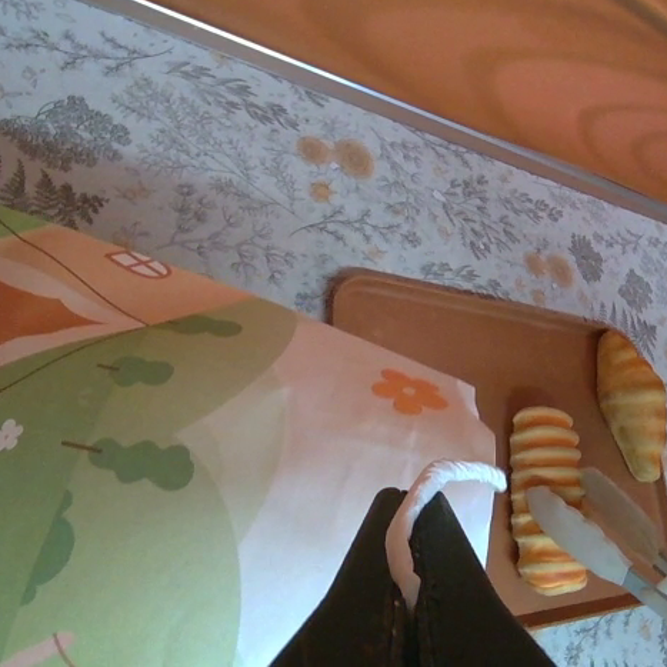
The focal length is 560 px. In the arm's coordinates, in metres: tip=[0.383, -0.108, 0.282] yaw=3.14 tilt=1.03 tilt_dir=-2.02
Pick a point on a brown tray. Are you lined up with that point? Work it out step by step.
Brown tray: pixel (526, 356)
Where the gripper would land if it went straight down: (117, 552)
Error right in the picture ≈ 0.323 m
Error up in the picture ≈ 0.178 m
Picture right, in the arm's axes = (cos(yaw), sin(yaw)) = (cos(3.14), sin(3.14)) = (-1.000, 0.002)
Picture up, in the arm's axes = (-sin(yaw), cos(yaw)) = (-0.002, -1.000)
Move = error right · picture right + error up · picture up = 0.323 · (-1.000, 0.002) + 0.178 · (-0.002, -1.000) = (-0.323, -0.177) m
Goal = tip + move = (0.383, -0.108) + (-0.323, -0.177) = (0.060, -0.285) m
Distance to move = √((-0.323)² + (-0.177)²) = 0.368 m
Lined up (within 0.02 m)? 0.368 ≥ 0.02, so no
